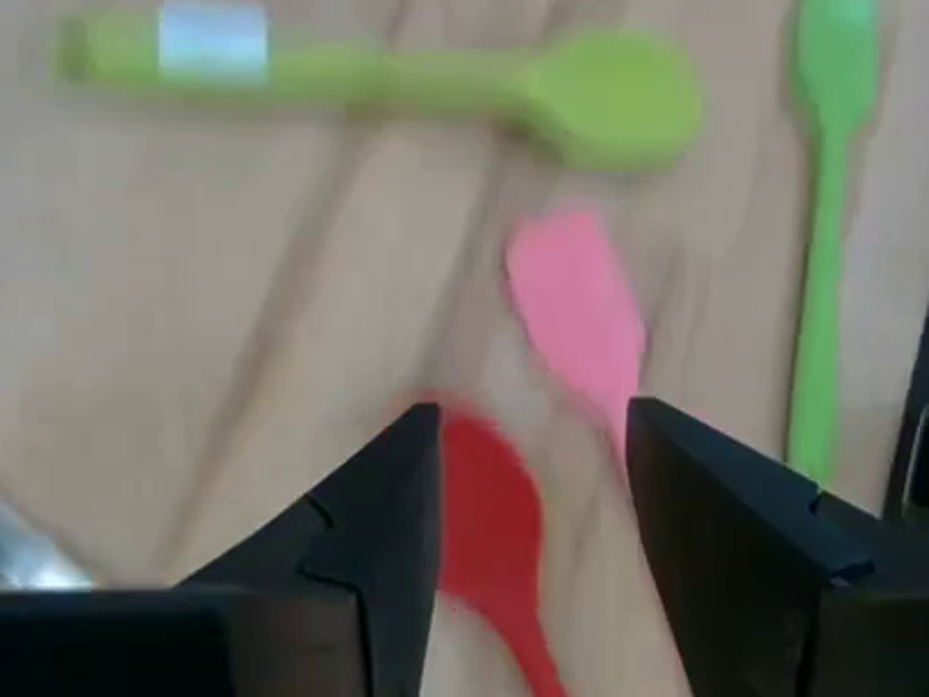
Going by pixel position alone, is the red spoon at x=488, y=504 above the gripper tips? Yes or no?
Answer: No.
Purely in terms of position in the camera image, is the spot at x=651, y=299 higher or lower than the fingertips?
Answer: In the camera image, the spot at x=651, y=299 appears higher than the fingertips.
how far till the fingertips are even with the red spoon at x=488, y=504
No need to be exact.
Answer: 8cm or so.
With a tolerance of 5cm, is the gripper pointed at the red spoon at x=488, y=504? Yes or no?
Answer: no
